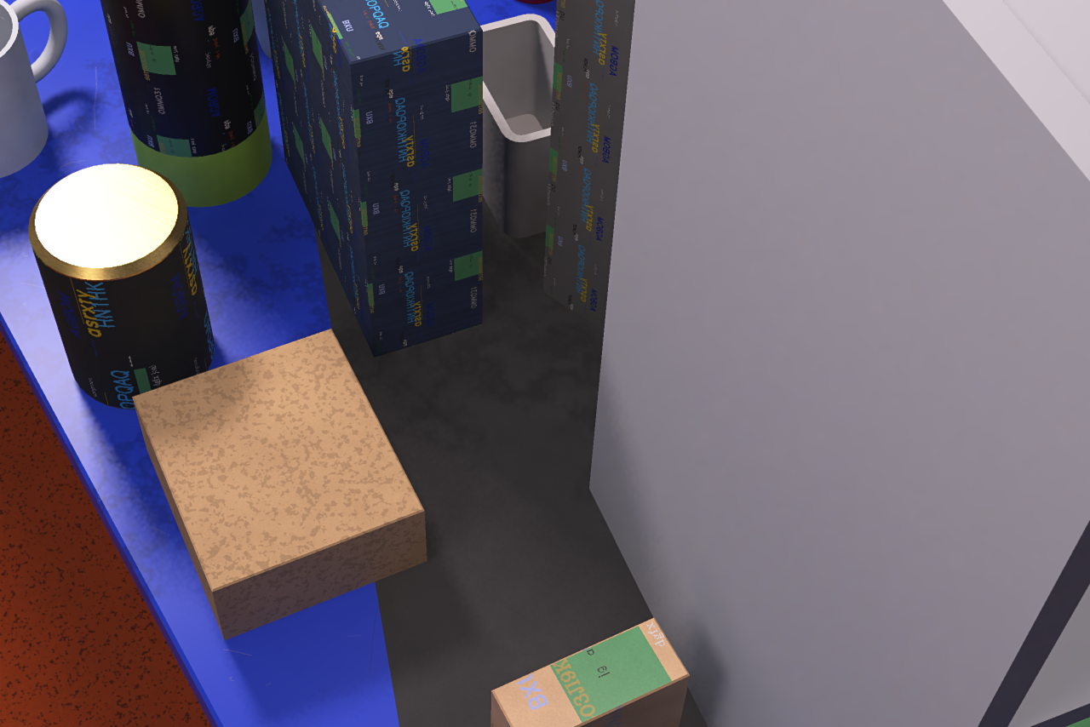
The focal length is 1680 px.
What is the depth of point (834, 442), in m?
0.54
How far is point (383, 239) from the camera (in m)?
0.81
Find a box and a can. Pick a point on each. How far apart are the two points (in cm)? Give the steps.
Box: at (388, 155), depth ≈ 77.0 cm
Can: at (123, 281), depth ≈ 77.5 cm
Offset in the image plane ≈ 13.6 cm
Depth offset = 77.5 - 77.0 = 0.5 cm
Straight-line distance = √(offset in the image plane² + depth offset²) = √(13.6² + 0.5²) = 13.6 cm
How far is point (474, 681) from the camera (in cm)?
77.1
